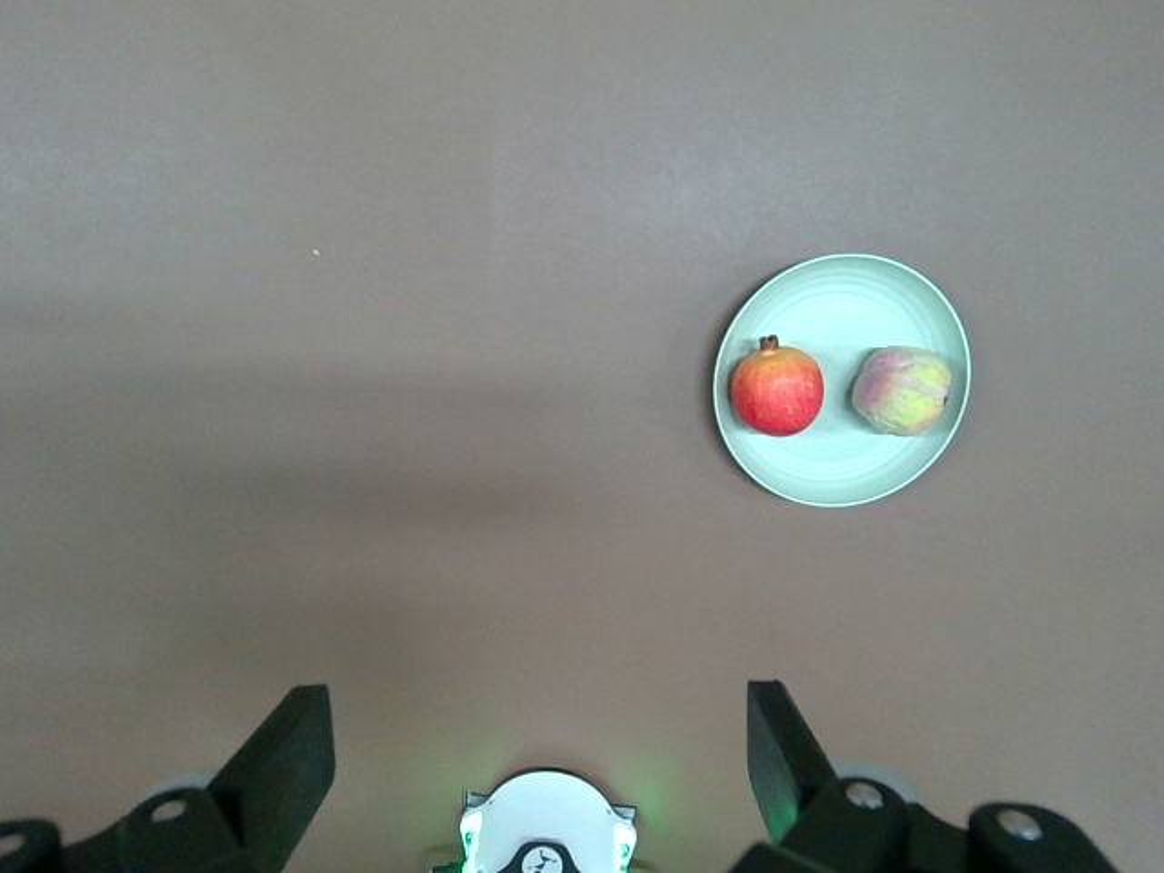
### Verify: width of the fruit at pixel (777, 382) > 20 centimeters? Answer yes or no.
no

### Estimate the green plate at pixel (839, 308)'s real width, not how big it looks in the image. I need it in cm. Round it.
23 centimeters

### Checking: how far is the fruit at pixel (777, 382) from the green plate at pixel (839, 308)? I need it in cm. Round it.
11 centimeters

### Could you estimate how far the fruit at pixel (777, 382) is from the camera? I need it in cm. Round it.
57 centimeters

